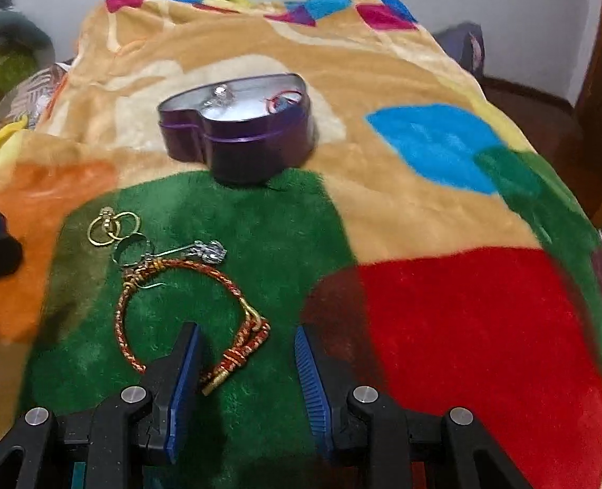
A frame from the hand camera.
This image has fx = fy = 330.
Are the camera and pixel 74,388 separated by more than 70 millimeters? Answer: Yes
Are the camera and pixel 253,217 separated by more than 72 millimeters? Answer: Yes
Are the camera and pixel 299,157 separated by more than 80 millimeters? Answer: Yes
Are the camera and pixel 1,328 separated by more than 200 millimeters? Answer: No
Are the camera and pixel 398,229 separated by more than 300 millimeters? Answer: No
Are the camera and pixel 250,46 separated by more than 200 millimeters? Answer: Yes
